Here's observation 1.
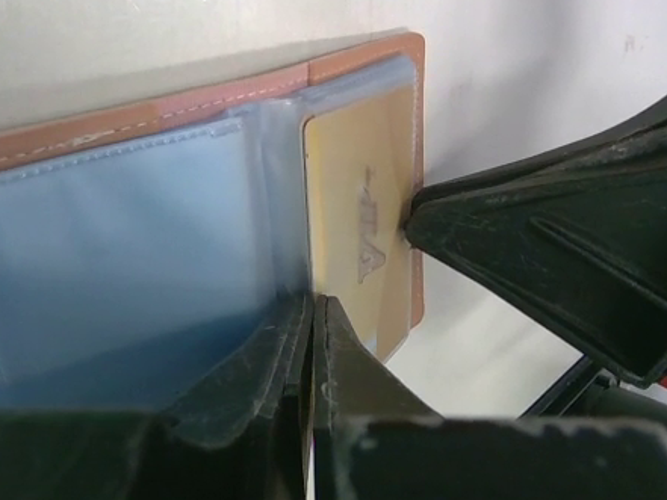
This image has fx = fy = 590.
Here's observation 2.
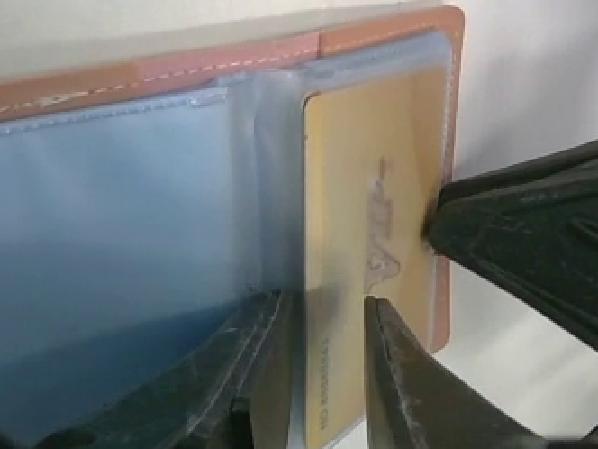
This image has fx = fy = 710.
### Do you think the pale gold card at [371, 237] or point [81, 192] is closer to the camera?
point [81, 192]

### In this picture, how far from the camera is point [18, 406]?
11.8 cm

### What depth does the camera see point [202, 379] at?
9.5 cm

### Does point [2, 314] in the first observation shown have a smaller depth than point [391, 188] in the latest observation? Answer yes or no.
yes

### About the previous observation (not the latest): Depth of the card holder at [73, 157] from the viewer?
10.0 cm

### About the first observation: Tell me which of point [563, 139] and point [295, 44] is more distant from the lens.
point [563, 139]

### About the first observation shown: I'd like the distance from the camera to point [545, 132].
27.4 cm

